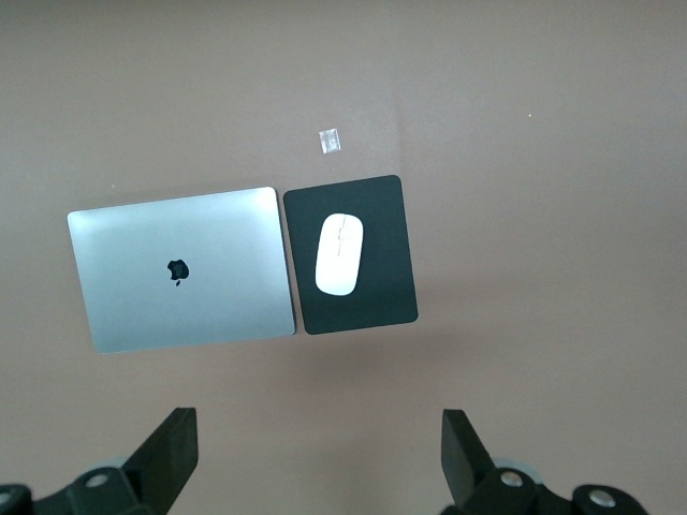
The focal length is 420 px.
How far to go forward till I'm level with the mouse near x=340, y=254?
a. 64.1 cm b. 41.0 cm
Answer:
b
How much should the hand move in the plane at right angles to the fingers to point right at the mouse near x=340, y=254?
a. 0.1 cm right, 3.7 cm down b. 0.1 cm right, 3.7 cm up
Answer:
b
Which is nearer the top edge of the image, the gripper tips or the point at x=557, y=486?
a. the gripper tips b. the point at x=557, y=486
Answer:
a
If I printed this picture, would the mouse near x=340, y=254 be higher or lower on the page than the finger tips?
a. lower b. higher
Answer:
b
